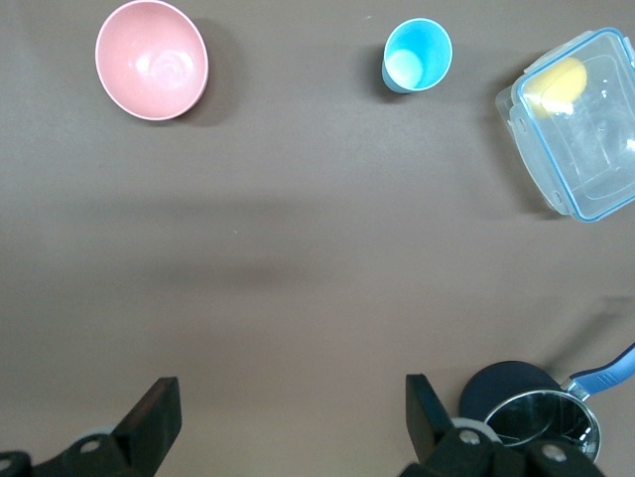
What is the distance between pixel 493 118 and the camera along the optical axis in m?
0.52

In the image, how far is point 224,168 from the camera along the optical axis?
533 millimetres

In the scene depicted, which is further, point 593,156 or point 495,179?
point 495,179

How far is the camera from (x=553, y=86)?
0.45 m

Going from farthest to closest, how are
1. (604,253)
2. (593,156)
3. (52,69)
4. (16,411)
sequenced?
1. (16,411)
2. (604,253)
3. (52,69)
4. (593,156)

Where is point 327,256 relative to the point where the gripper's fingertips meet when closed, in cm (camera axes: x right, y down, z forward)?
(2.2, -3.5, 39.4)

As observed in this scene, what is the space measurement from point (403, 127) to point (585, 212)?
25.2 centimetres

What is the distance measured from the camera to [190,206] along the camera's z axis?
21.39 inches

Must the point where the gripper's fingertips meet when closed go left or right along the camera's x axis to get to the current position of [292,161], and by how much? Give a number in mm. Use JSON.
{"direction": "left", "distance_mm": 27}

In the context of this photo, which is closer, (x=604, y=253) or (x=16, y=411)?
(x=604, y=253)

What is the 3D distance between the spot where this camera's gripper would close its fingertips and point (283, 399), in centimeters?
48.4

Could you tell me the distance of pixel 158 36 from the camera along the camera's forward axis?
0.48 meters

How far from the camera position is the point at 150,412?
0.402ft

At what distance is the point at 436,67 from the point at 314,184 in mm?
213

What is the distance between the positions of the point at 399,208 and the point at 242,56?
294mm

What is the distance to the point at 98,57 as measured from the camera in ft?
1.49

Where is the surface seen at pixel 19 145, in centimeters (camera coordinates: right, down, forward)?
(-41.7, -13.1, 52.7)

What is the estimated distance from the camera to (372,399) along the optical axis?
0.60 metres

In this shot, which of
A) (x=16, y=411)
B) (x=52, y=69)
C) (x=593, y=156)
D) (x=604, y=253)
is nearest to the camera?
(x=593, y=156)

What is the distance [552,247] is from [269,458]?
55.1 centimetres

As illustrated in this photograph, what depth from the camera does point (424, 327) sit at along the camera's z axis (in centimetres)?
57.9

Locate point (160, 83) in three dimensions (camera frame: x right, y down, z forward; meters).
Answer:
(-0.209, -0.204, 0.500)

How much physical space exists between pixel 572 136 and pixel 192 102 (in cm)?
46.6

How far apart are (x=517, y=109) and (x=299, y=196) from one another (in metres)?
0.29

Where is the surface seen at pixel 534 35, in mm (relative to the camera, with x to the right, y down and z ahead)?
(280, -267, 496)

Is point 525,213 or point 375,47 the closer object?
point 375,47

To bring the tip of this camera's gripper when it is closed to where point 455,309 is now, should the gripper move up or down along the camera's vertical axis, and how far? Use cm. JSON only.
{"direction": "down", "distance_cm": 4.4}
